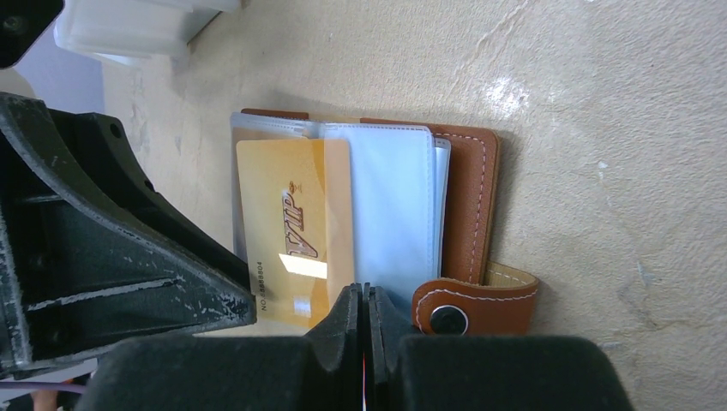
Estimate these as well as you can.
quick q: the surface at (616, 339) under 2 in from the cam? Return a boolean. false
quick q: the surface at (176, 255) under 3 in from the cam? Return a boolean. false
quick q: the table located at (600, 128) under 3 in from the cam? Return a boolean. false
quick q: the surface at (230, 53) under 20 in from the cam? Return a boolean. true
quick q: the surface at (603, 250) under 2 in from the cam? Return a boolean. false
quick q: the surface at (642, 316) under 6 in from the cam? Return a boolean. true
